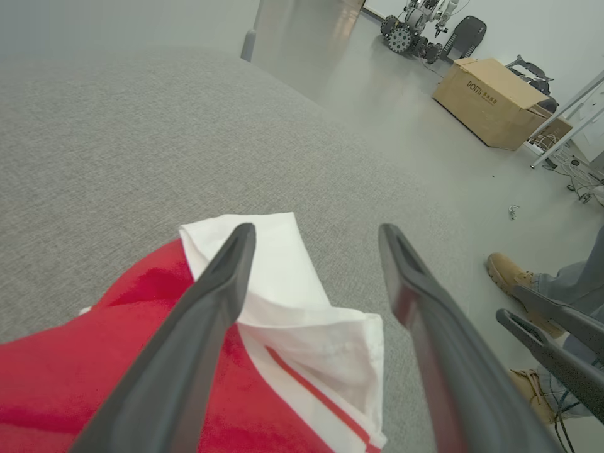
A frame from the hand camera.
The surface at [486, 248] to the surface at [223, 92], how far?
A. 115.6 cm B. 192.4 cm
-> A.
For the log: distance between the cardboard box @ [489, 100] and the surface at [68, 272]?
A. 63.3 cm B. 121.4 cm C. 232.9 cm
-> C.
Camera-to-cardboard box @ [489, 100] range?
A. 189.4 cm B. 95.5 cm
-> A.
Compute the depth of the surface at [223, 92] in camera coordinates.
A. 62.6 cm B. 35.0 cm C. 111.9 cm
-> B.
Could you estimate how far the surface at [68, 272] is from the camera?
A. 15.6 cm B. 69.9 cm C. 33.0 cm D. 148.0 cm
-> A.
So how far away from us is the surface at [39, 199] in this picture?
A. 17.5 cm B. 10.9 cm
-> A.
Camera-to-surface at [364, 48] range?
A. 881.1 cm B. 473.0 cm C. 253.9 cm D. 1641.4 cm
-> C.
